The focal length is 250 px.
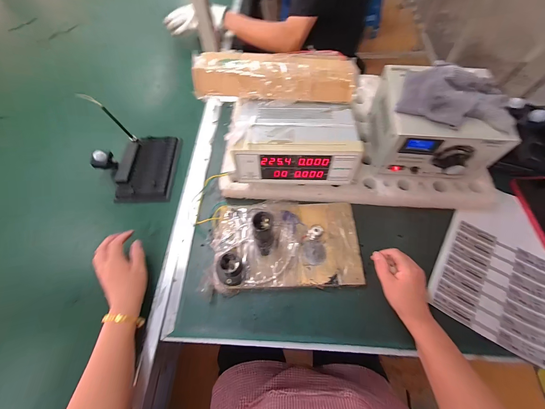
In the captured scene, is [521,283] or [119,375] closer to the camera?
[119,375]

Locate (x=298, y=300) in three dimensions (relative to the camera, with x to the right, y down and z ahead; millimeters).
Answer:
(48, 177, 464)

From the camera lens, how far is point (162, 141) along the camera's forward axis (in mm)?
620

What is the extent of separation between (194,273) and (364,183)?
388 millimetres

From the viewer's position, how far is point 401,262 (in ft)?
1.365

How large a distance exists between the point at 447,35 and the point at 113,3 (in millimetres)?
2404

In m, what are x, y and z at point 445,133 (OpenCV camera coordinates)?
(0.283, -0.116, 0.412)

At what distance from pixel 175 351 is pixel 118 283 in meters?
0.184

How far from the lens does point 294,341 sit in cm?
44.8

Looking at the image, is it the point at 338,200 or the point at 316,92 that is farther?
the point at 338,200

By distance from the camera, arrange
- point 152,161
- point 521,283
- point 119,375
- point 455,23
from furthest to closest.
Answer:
point 455,23, point 152,161, point 521,283, point 119,375

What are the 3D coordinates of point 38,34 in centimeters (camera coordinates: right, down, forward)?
(-122.5, -89.3, 132.1)

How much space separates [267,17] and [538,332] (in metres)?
1.602

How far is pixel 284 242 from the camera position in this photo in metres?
0.474

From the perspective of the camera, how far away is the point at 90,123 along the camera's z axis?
4.323ft

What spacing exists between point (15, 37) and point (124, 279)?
1.610 meters

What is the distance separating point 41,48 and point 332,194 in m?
1.775

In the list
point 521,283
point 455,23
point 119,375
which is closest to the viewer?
point 119,375

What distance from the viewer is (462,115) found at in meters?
0.402

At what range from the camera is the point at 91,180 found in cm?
119.1

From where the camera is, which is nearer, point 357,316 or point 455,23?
point 357,316

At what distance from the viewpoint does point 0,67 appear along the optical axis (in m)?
1.228

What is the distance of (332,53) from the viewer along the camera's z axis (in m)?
0.487
